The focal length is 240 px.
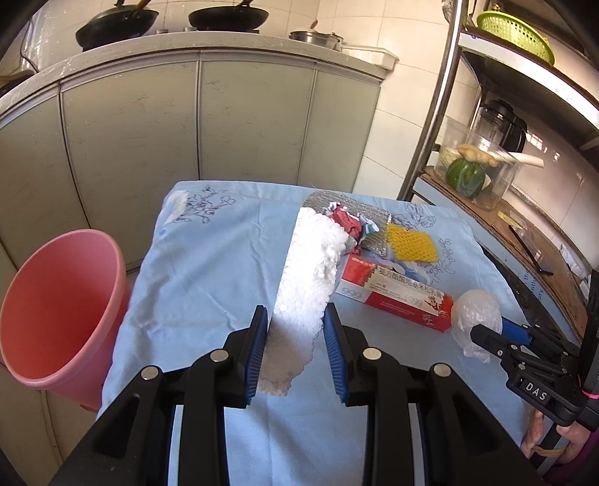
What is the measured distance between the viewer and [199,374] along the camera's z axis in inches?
2.54

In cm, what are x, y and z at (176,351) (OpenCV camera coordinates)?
(-10.0, 8.7, 15.7)

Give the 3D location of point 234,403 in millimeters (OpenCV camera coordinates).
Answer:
(-22, 53, 63)

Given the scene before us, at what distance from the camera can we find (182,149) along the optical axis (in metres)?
0.583

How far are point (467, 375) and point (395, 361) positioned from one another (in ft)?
0.656

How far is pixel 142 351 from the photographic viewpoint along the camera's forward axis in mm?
144

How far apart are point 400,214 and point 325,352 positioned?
274 millimetres

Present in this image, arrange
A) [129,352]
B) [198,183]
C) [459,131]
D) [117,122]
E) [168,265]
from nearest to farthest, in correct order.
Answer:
[129,352] → [168,265] → [198,183] → [459,131] → [117,122]

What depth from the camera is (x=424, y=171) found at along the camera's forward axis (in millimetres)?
488

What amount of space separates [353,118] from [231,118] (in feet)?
1.742

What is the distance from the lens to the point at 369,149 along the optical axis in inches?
40.65

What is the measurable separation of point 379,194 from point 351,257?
3.081 feet

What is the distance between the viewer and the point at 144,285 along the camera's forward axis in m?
0.189

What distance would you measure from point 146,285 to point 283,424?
0.571ft

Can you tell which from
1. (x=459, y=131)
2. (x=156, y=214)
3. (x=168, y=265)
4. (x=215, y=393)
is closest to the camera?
(x=215, y=393)

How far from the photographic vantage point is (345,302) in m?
0.229

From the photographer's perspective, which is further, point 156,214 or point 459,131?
point 156,214

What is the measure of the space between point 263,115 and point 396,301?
0.684 meters

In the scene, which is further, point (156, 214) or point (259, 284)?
point (156, 214)

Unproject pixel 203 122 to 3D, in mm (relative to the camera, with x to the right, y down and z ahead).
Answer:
(-272, -349, 571)

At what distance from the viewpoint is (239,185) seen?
1.108 ft

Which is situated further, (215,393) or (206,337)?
(206,337)

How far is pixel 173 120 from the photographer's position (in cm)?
51.3
